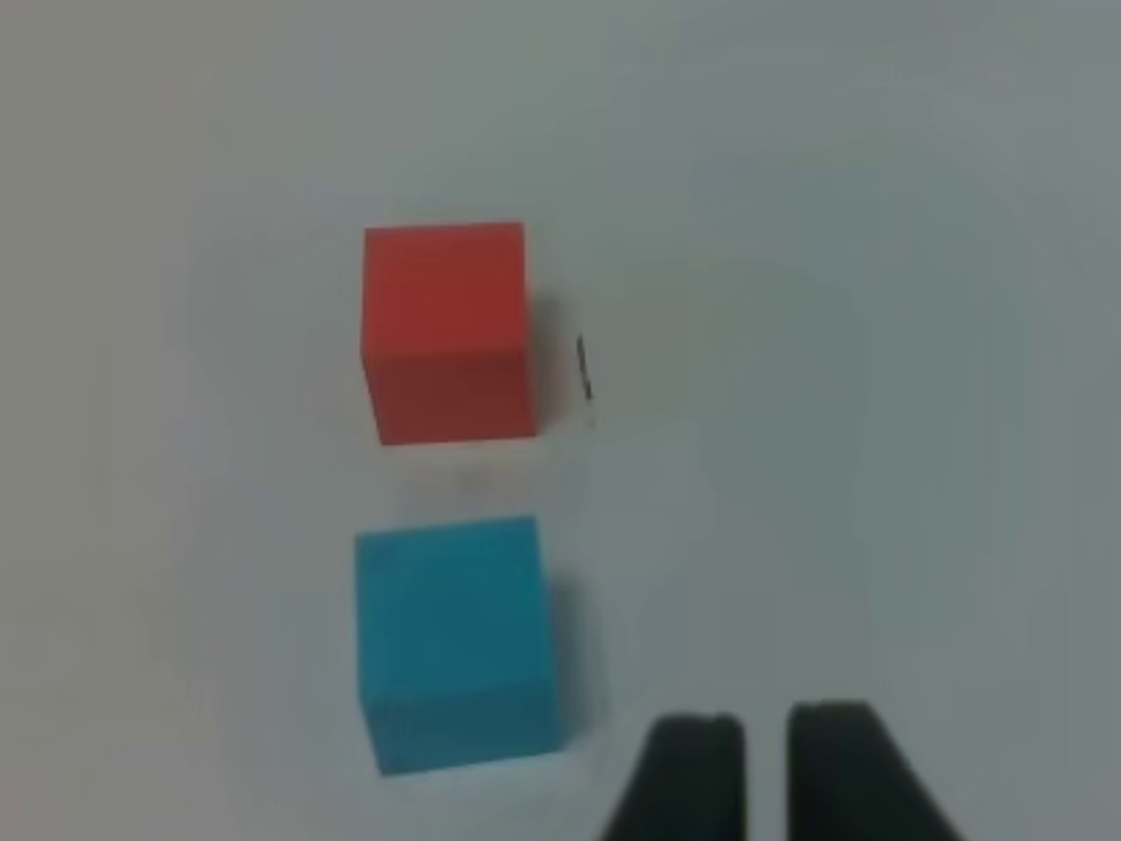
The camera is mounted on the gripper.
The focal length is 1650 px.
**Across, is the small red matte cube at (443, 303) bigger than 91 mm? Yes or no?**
No.

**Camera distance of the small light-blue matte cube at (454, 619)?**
I'd estimate 349 mm.

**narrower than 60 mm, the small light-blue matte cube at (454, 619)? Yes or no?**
Yes.

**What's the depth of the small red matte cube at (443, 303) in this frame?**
Roughly 396 mm from the viewpoint.

